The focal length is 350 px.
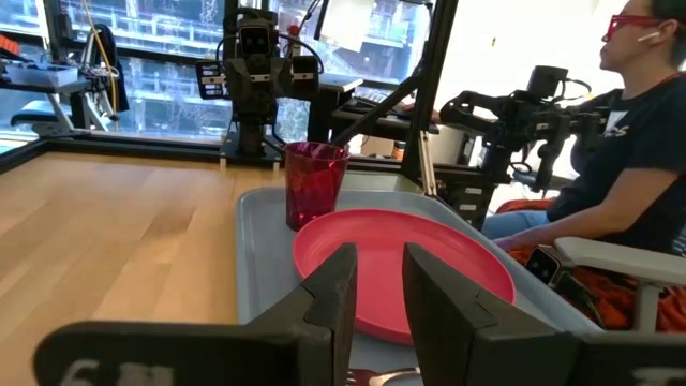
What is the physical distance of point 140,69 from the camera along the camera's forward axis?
2.756m

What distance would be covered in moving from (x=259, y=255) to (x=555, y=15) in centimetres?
274.7

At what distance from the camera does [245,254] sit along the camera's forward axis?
1.262 feet

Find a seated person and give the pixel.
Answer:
(622,161)

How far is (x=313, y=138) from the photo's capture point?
1.198m

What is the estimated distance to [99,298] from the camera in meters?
0.309

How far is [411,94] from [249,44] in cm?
39.9

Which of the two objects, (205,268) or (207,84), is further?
(207,84)

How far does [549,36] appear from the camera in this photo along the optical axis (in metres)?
2.358

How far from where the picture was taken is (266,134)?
2.460ft

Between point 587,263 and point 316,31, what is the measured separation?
34.06 inches

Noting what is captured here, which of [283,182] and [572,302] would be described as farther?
[283,182]

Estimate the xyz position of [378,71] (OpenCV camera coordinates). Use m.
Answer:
(0.312, -1.185, 3.297)

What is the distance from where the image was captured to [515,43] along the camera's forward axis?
2338 millimetres

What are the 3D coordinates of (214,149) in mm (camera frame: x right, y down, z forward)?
(-273, -96, 721)

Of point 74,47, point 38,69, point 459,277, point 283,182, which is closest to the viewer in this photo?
point 459,277

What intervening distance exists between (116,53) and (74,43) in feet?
2.256

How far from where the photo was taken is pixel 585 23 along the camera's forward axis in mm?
2352
